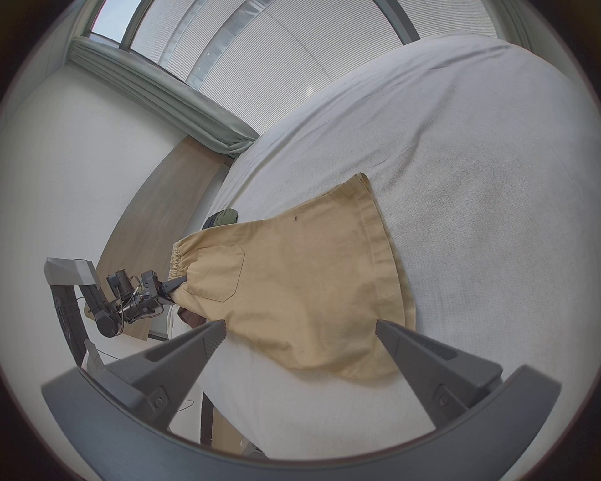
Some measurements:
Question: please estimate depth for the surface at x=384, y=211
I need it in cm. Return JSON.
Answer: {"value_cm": 18.9}

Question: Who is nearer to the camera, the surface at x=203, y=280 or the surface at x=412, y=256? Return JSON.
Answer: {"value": "surface at x=412, y=256"}

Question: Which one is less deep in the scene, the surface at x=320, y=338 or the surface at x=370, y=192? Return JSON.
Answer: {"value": "surface at x=320, y=338"}

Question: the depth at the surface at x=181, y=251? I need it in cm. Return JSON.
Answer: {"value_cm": 35.1}

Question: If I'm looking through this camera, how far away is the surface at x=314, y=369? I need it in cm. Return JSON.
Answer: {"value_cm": 14.7}

